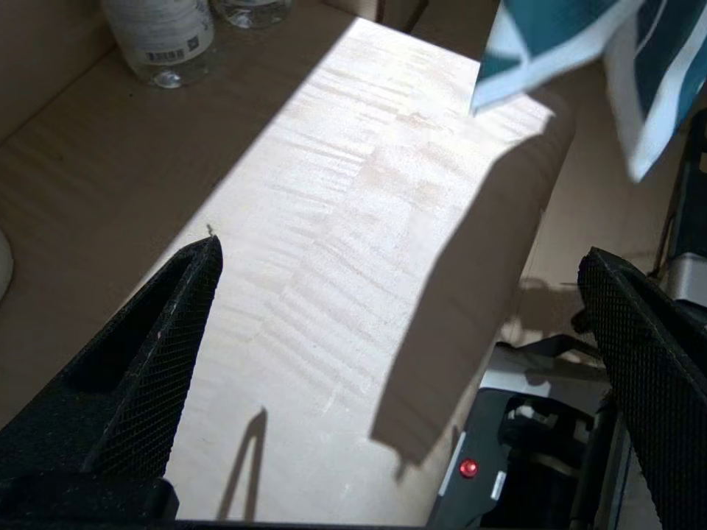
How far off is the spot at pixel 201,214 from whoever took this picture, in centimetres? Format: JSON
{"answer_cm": 31.6}
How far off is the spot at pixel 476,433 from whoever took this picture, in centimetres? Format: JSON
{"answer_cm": 75.8}
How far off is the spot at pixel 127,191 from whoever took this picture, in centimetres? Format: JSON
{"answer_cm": 32.2}
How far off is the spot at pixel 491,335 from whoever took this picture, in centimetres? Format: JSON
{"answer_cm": 29.8}
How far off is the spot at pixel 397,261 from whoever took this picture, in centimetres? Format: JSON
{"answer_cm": 30.7}
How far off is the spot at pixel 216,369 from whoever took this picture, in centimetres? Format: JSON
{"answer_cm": 26.9}
